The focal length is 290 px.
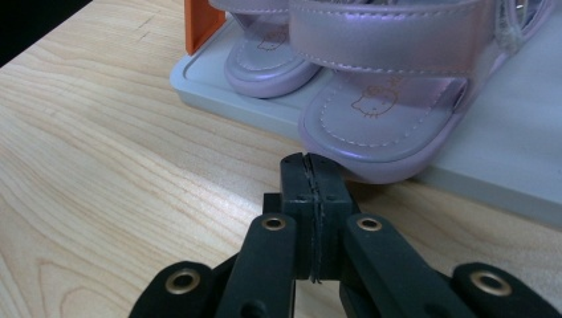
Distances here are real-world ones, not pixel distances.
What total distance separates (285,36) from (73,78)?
0.21 metres

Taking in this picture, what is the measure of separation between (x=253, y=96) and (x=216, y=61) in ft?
0.18

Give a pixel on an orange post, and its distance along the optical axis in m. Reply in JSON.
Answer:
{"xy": [202, 23], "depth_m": 0.192}

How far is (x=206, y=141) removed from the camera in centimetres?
16.0

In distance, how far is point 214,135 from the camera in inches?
6.33

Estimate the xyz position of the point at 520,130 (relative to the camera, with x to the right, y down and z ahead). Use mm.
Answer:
(89, -11, 106)

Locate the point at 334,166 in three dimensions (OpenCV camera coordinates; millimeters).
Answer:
(17, 2, 90)

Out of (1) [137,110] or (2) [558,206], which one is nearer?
(2) [558,206]

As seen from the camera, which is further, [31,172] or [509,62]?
[31,172]

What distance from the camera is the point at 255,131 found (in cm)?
15.4

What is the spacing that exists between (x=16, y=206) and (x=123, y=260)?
3.94 inches

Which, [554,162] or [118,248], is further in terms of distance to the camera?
[118,248]

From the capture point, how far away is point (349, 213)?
0.08 m

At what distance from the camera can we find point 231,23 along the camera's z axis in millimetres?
209

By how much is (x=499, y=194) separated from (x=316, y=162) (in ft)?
0.21

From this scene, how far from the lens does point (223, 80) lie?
0.17 m

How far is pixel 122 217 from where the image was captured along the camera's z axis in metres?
0.14

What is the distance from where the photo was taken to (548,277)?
8.7 centimetres
